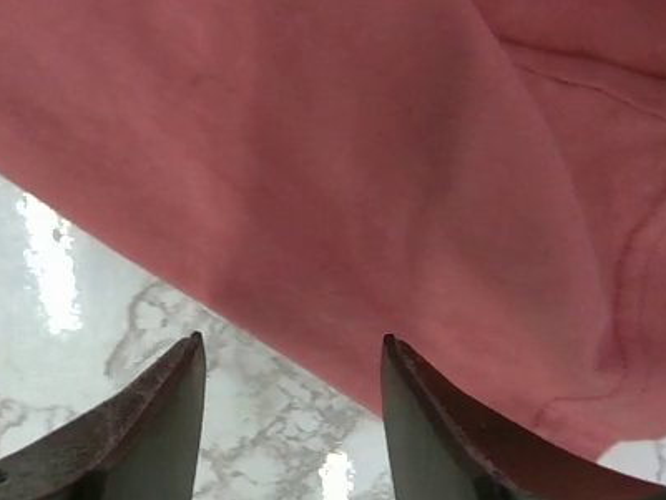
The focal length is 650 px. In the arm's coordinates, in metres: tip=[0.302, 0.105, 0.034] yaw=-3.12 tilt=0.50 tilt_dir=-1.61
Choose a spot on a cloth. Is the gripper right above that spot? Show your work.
Cloth: pixel (495, 113)
Going straight down, the gripper lands at: (288, 313)
Offset right in the image ≈ 0.048 m
Offset up in the image ≈ 0.052 m
Image right, in the arm's axes = (cos(yaw), sin(yaw)) = (cos(-3.12), sin(-3.12)) = (-1.000, -0.022)
Image up, in the arm's axes = (-sin(yaw), cos(yaw)) = (0.022, -1.000)
Move = offset right × image right + offset up × image up = 0.048 × (-1.000, -0.022) + 0.052 × (0.022, -1.000) = (-0.047, -0.053) m
Target = tip + move = (0.302, 0.105) + (-0.047, -0.053) = (0.255, 0.052) m
Distance to move = √((-0.047)² + (-0.053)²) = 0.071 m
Lined up (within 0.02 m)? 0.071 ≥ 0.02, so no
